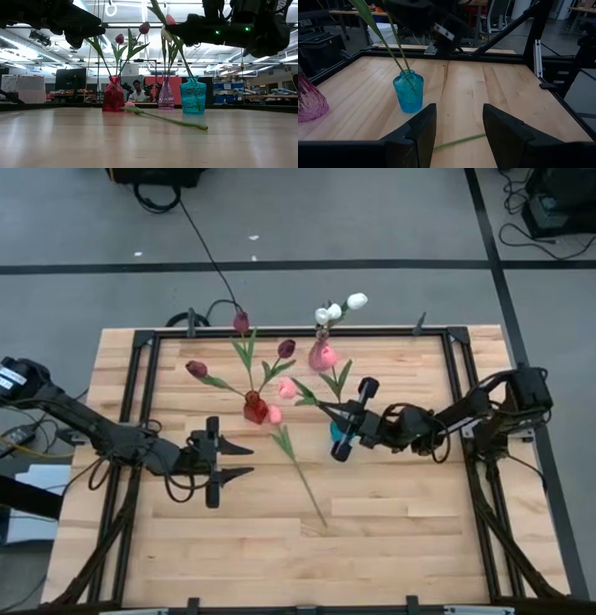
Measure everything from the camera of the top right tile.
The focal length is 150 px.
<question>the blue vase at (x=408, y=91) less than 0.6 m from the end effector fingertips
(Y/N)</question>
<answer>Y</answer>
